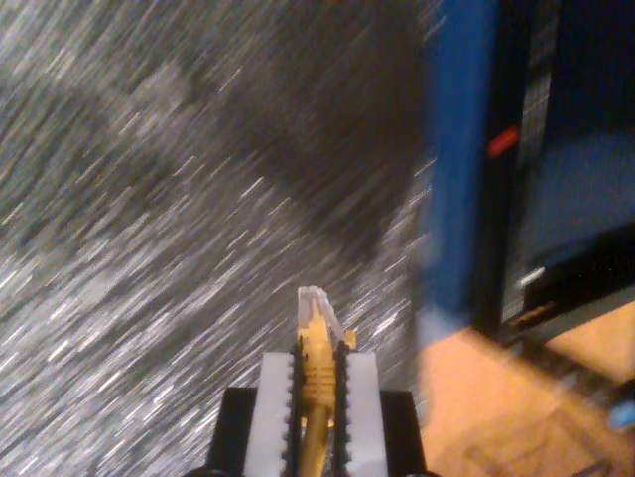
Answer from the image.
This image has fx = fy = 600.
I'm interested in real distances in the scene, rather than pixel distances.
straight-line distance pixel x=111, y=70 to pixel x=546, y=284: 33.8 cm
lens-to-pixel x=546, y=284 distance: 44.5 cm
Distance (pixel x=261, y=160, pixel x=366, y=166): 6.3 cm
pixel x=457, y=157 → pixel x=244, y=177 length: 13.9 cm
